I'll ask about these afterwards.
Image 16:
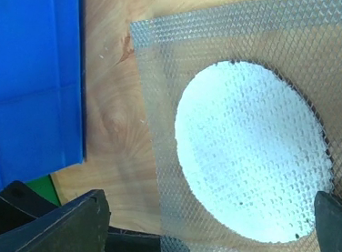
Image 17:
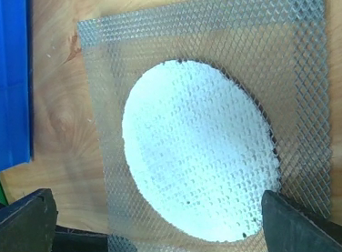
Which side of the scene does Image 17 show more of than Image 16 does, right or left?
right
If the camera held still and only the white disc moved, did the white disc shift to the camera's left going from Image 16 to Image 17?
yes
